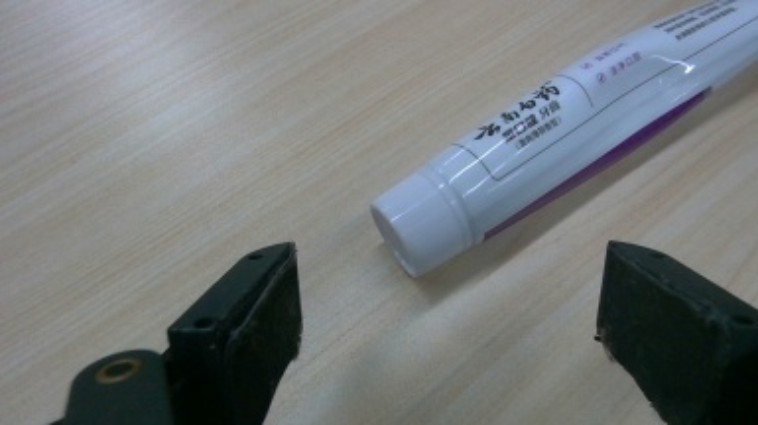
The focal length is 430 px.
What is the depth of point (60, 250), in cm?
15.0
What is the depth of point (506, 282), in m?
0.136
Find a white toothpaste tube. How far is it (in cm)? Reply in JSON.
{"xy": [575, 124], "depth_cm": 13.1}
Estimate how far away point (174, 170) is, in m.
0.164
